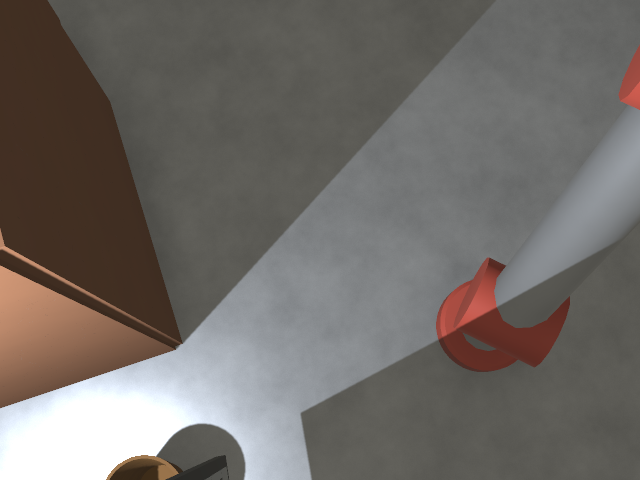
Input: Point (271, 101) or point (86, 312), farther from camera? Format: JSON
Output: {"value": "point (271, 101)"}
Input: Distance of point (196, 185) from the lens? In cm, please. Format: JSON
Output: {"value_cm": 86.0}
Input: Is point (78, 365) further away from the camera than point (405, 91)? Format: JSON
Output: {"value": false}
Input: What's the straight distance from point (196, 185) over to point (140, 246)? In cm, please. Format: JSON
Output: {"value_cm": 13.3}
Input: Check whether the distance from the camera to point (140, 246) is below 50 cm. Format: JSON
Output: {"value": false}
